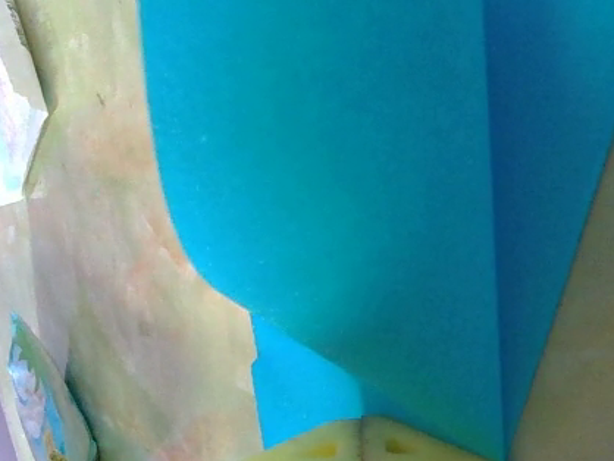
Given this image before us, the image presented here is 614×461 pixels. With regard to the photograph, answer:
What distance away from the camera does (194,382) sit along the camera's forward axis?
15.4cm

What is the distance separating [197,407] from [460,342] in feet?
0.349

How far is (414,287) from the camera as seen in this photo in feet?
0.212

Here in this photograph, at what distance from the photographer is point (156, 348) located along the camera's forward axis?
0.561ft

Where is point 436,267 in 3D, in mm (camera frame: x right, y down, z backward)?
(15, 4, -64)

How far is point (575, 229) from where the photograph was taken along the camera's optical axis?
57mm

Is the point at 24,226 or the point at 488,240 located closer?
the point at 488,240

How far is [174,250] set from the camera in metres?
0.143

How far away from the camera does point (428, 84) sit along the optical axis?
0.056 m

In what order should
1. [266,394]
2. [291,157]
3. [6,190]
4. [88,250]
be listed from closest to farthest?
[291,157], [266,394], [88,250], [6,190]

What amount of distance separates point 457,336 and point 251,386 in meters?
0.070

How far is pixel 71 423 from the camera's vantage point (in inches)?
9.75

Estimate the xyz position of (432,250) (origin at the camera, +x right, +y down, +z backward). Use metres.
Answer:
(0.014, 0.002, -0.063)

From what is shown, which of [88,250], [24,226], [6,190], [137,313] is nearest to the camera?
[137,313]

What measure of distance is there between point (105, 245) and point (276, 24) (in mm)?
150

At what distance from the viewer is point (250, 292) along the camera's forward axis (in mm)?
66

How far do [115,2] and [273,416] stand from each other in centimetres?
10.0

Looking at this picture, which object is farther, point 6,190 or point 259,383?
point 6,190

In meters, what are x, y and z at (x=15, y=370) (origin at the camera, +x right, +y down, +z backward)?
(-0.138, 0.067, -0.283)

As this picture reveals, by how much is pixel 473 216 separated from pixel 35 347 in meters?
0.253

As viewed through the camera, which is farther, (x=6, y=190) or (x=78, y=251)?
(x=6, y=190)

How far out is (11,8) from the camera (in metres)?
0.190

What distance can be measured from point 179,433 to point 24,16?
0.474 feet
